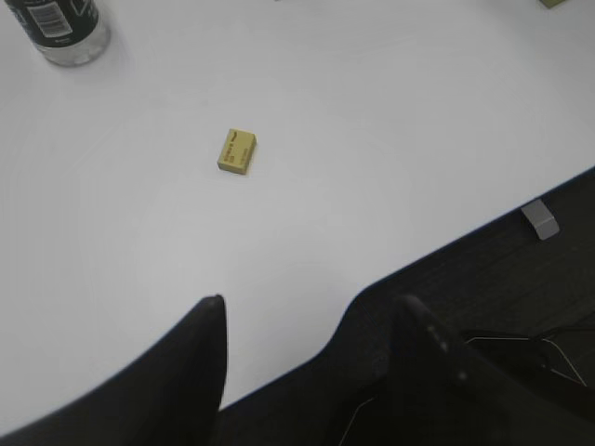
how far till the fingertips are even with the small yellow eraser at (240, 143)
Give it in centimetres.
Close to 24.6 cm.
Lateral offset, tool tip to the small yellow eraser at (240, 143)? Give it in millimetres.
It comes to 48 mm left.
